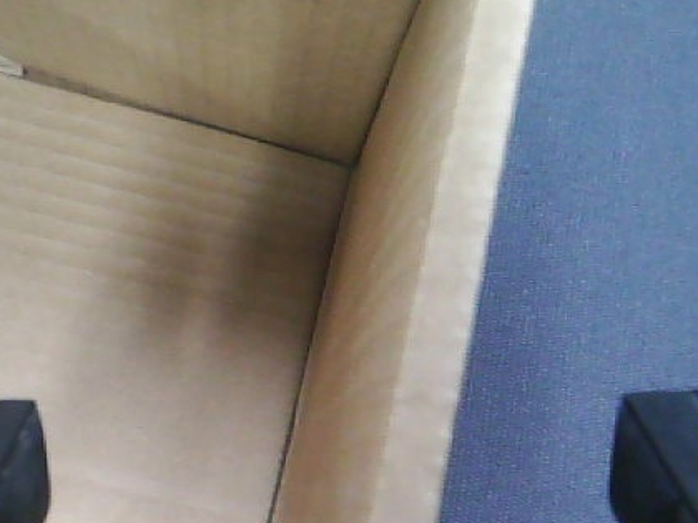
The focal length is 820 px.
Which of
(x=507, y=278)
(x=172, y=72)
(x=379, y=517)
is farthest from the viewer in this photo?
(x=507, y=278)

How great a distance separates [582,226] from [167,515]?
0.191 metres

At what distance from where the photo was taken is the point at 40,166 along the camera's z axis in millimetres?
296

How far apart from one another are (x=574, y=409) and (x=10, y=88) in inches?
9.58

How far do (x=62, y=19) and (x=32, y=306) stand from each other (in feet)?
0.327

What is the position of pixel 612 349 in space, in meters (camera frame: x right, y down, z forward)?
(0.101, 0.034, 0.322)

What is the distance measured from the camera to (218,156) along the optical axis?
0.304 m

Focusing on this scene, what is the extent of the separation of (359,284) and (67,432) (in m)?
0.170

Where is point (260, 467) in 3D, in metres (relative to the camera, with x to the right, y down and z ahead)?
(-0.031, 0.072, 0.288)

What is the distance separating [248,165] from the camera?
30.4 centimetres

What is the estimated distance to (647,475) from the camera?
0.329 feet

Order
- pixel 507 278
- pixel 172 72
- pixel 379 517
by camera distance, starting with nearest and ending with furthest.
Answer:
pixel 379 517
pixel 172 72
pixel 507 278

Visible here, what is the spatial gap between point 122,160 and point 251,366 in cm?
9.1

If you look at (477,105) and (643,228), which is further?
(643,228)

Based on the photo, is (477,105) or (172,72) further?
(172,72)

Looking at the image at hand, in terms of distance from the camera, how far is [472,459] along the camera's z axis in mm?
305

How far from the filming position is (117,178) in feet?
0.979

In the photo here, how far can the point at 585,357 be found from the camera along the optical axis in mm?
320

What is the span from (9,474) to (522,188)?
266 millimetres

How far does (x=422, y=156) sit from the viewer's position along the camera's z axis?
0.353ft

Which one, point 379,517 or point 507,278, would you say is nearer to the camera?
point 379,517

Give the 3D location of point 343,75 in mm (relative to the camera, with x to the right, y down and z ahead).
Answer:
(-2, -56, 244)

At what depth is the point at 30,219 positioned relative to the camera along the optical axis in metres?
0.290
